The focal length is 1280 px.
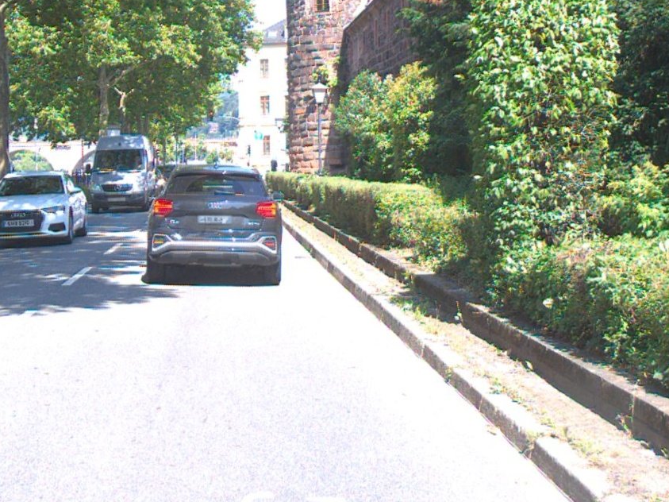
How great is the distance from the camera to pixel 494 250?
36.6 feet

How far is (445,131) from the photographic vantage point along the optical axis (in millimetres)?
40883

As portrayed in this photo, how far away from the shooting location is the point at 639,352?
25.3 feet

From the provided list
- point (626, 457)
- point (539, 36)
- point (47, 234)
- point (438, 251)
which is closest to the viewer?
point (626, 457)

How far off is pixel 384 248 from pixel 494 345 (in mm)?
8088

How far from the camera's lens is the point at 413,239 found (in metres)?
18.0

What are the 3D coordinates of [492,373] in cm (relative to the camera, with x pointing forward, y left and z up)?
(873, -105, -78)

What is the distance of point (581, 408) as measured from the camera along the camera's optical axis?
7406 mm

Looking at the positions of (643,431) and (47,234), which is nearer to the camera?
(643,431)

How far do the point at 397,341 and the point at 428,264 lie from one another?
392 centimetres

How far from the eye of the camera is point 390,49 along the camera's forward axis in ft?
191

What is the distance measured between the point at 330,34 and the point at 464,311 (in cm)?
6315

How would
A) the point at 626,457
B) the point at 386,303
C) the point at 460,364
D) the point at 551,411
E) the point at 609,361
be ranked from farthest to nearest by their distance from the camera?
the point at 386,303
the point at 460,364
the point at 609,361
the point at 551,411
the point at 626,457

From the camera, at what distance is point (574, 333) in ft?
28.9

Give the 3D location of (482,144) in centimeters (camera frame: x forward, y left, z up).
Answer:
(1099, -127, 87)

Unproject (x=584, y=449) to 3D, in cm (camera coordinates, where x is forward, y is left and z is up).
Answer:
(661, -125, -94)

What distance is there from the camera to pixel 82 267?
19.3 metres

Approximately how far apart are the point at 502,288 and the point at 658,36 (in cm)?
1007

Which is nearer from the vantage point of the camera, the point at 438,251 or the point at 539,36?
the point at 539,36

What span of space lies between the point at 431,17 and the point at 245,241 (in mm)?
10341

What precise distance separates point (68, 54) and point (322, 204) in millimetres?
43263

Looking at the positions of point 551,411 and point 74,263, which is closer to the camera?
point 551,411

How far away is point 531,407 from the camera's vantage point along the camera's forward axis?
24.5ft
